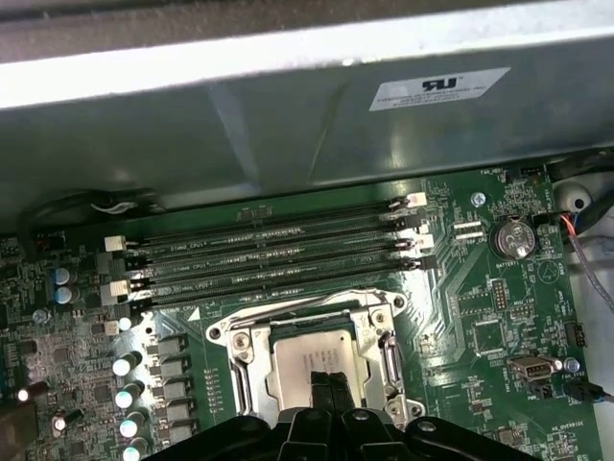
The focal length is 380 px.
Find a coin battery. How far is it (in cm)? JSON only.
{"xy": [510, 237], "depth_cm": 19.7}
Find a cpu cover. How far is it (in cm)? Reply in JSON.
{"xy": [251, 377], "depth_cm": 18.3}
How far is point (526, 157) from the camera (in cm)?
20.0
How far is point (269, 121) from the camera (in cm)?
9.9
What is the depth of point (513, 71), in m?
0.088
